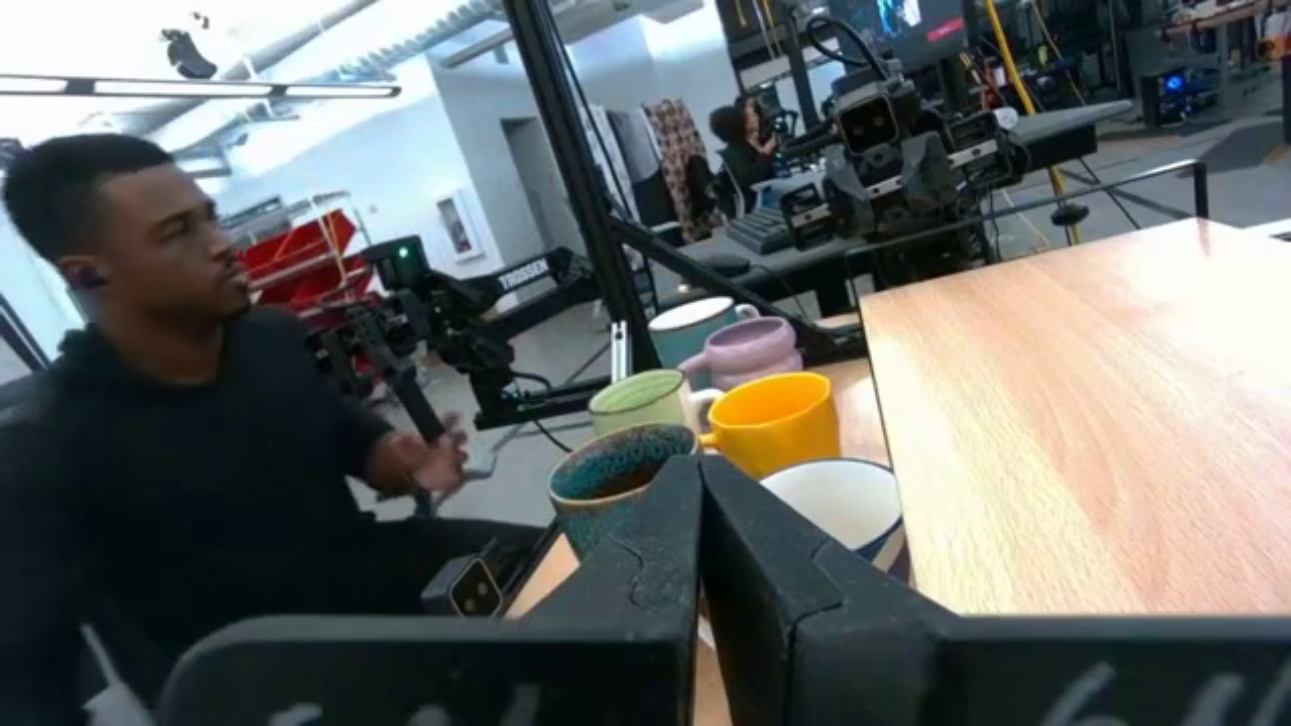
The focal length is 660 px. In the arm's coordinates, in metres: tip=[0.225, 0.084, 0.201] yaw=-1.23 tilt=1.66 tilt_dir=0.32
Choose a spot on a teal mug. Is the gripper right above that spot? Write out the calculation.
Teal mug: at (602, 476)
Going straight down, the gripper lands: below the image
Offset right in the image ≈ -0.080 m
Offset up in the image ≈ 0.313 m
Image right, in the arm's axes = (cos(yaw), sin(yaw)) = (cos(-1.23), sin(-1.23)) = (0.334, -0.942)
Image up, in the arm's axes = (-sin(yaw), cos(yaw)) = (0.942, 0.334)
Move = offset right × image right + offset up × image up = -0.080 × (0.334, -0.942) + 0.313 × (0.942, 0.334) = (0.268, 0.180) m
Goal = tip + move = (0.225, 0.084) + (0.268, 0.180) = (0.493, 0.264) m
Length of the move = √(0.268² + 0.180²) = 0.323 m
Lined up (within 0.02 m)? 0.323 ≥ 0.02, so no
